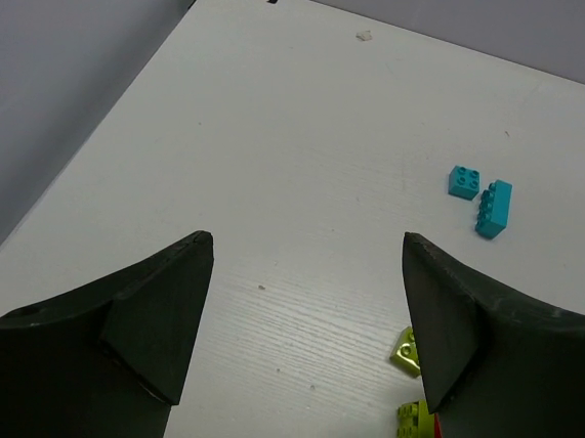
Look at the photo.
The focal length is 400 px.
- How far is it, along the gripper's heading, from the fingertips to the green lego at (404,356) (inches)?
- 1.5 inches
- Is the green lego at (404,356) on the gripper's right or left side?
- right
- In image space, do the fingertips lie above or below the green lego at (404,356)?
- above
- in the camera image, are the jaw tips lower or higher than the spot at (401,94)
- lower
